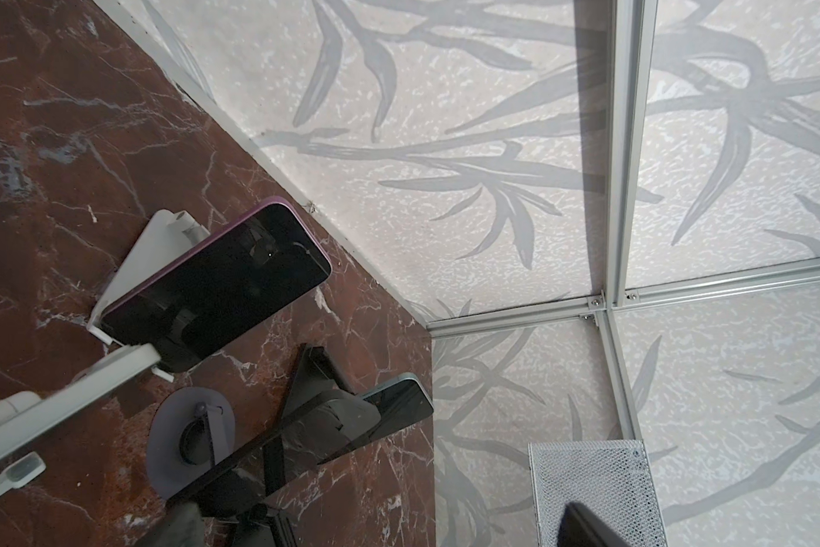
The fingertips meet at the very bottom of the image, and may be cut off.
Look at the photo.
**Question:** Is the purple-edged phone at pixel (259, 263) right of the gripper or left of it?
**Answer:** left

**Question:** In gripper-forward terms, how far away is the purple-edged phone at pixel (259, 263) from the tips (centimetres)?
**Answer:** 18.5 centimetres

